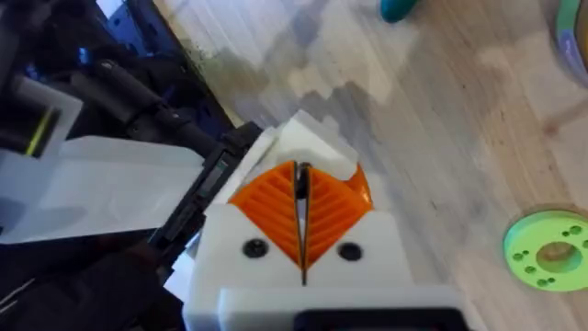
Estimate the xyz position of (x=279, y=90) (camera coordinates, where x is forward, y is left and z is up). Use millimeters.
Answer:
(381, 20, 79)

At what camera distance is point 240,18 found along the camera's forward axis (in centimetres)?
36.4

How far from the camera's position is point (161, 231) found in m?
0.225

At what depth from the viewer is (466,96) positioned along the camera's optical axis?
0.323 meters

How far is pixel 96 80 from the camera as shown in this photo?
22.2 centimetres

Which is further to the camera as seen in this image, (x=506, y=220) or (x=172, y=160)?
(x=506, y=220)

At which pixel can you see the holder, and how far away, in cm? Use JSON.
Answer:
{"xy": [523, 256], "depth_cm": 34.8}

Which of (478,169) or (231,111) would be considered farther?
(231,111)

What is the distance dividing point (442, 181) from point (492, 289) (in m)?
0.148

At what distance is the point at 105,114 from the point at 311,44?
0.701 feet

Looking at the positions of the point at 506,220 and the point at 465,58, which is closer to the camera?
the point at 465,58

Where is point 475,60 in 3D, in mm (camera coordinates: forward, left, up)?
(310, -164, 93)

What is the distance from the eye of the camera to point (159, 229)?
224 mm

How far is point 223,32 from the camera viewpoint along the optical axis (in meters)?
0.376

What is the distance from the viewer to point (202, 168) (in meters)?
0.211

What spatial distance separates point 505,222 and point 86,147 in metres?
0.383

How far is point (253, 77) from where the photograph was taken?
1.265 feet

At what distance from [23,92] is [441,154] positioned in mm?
340
